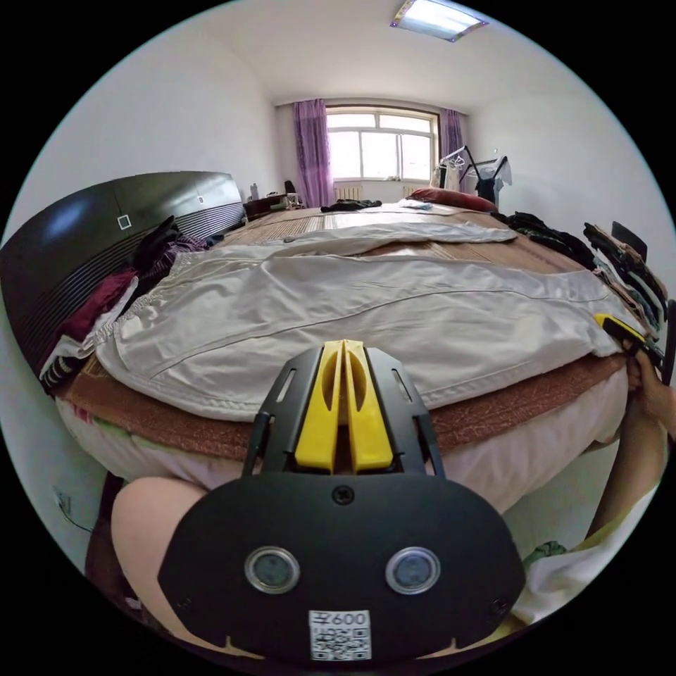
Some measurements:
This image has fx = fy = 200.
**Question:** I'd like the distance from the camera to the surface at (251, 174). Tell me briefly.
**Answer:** 5.4 feet.

